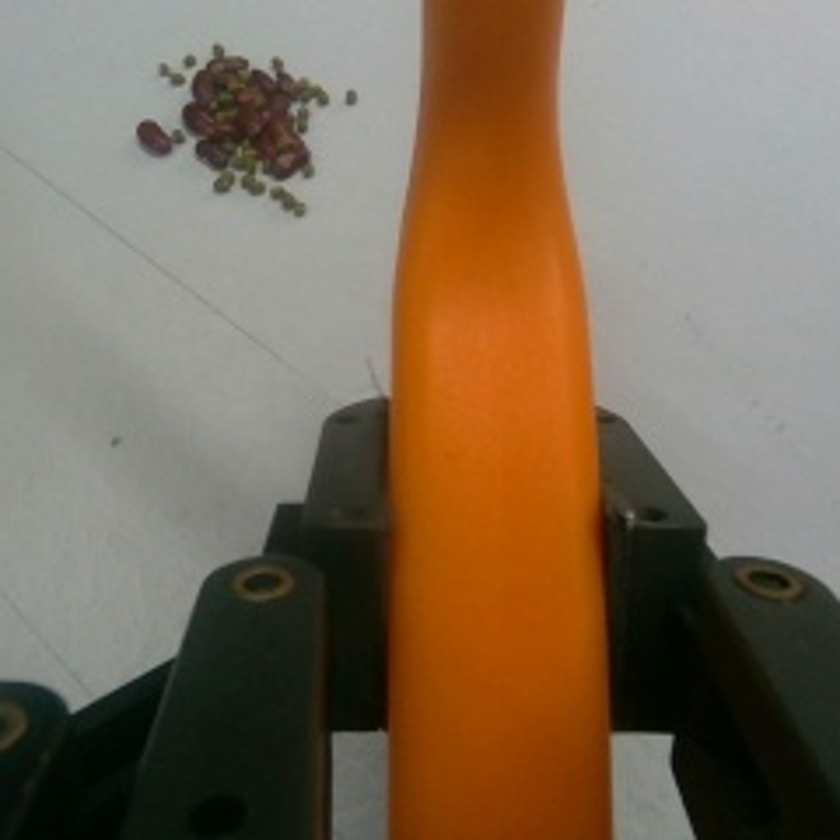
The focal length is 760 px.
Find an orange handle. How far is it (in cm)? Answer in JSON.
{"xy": [498, 649], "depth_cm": 7.4}
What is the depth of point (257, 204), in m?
0.25
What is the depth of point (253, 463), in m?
0.20
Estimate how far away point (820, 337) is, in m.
0.22
